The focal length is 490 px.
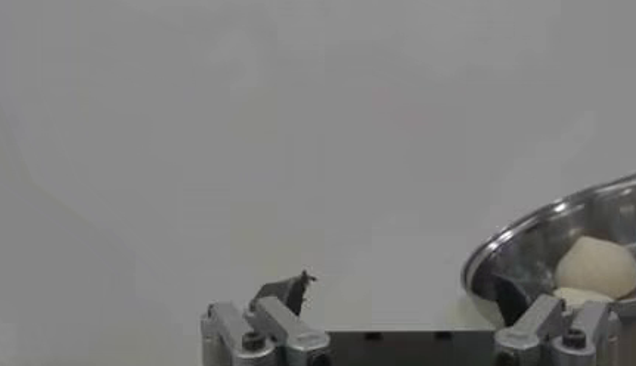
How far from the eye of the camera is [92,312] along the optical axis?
70.0 centimetres

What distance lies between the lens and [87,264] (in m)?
0.694

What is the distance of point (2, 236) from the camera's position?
2.270ft

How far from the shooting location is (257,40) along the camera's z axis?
2.166 feet

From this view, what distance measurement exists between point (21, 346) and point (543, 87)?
0.804 metres

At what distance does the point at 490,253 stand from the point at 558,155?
0.295m

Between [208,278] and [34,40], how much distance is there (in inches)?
15.12

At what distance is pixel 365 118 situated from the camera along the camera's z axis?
668 millimetres

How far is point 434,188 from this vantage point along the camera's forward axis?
0.676 meters

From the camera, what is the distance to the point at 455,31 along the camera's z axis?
65.4 cm

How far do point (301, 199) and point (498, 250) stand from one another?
29.6cm

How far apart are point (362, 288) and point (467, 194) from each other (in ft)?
0.661

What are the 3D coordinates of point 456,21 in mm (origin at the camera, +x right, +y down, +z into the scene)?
(193, -225, 653)

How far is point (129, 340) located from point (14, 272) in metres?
0.175

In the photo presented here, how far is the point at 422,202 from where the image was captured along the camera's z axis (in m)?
0.679

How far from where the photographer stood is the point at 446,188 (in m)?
0.676

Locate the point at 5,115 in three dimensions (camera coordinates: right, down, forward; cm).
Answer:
(-40.5, -8.8, 67.7)

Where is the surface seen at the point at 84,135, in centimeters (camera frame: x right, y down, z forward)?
(-30.6, -6.4, 67.8)
